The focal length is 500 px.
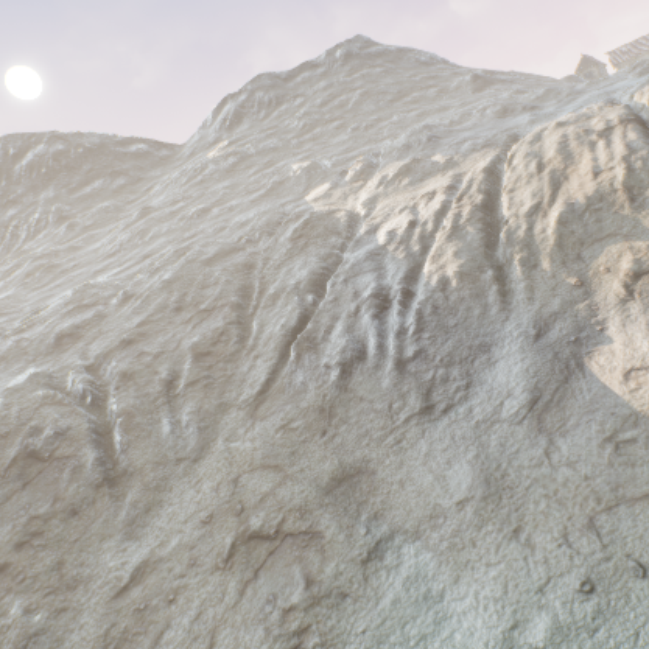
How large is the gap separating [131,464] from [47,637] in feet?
23.7

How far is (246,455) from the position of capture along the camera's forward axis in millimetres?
21791

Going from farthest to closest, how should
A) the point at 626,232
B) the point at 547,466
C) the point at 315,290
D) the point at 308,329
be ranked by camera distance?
the point at 315,290 > the point at 308,329 > the point at 626,232 > the point at 547,466

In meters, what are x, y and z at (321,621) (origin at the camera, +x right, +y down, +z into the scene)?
(-0.06, 8.08, 14.21)

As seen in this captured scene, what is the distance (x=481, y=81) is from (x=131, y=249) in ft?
192

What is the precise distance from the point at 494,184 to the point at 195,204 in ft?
133

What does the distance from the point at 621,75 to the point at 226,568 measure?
198 feet

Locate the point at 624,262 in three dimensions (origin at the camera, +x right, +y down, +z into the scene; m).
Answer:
(13.18, -2.78, 21.12)

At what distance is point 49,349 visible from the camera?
117 feet

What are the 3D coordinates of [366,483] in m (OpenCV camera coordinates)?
(1.58, 5.77, 18.68)

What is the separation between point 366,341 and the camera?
81.7 feet

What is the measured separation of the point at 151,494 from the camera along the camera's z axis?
2186 cm

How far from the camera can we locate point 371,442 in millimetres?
20117

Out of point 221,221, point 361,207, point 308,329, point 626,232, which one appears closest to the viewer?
point 626,232

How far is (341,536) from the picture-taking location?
662 inches

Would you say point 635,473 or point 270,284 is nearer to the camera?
point 635,473

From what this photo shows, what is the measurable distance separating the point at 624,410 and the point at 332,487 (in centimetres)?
1050

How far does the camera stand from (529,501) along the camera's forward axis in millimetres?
15020

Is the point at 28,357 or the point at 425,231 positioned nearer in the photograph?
the point at 425,231

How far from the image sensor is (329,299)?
95.6 ft

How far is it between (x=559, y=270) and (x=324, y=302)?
500 inches

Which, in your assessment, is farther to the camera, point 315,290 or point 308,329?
point 315,290

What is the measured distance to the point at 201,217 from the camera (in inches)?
2251
